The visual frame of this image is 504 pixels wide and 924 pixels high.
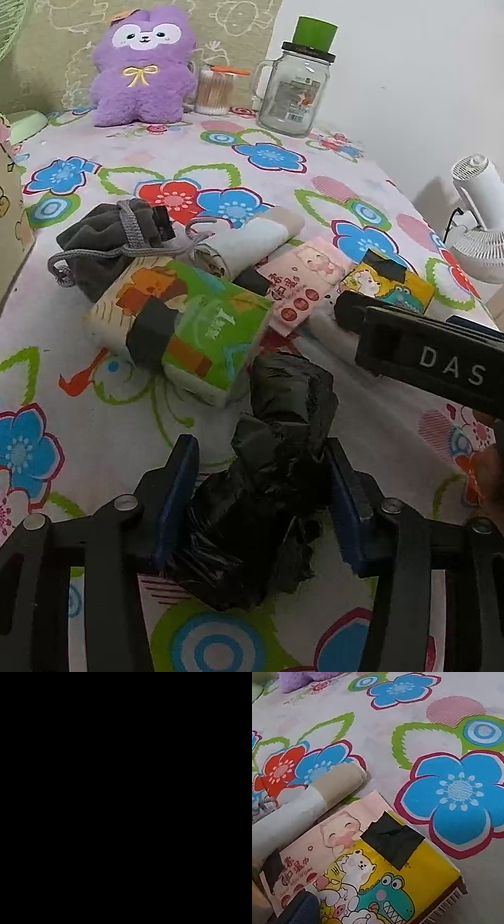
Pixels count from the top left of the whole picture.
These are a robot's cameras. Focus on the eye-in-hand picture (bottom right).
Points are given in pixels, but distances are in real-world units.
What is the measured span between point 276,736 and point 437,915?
270 millimetres

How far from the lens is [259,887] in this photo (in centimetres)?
14.7

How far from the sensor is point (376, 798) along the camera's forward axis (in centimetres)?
16.2

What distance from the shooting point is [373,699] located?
0.27 metres

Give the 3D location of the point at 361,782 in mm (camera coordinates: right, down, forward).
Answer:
(-11, -11, 175)

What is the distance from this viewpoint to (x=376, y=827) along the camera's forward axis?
119mm

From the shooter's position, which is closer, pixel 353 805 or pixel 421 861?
pixel 421 861

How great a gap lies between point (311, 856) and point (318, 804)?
1.38 inches

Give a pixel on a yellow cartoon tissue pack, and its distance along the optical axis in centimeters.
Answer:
[377,893], 9.9 centimeters

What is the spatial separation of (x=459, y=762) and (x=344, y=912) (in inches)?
4.85

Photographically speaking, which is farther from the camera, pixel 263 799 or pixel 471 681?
pixel 471 681

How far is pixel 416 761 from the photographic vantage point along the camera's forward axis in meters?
0.18

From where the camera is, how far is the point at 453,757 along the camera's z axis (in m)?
0.17

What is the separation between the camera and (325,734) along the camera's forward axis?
248mm

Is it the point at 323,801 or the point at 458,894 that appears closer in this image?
the point at 458,894

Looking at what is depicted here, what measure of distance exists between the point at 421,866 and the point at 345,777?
0.302 ft

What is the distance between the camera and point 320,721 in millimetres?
273

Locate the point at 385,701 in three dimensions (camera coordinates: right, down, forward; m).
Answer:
(0.005, -0.103, 0.261)
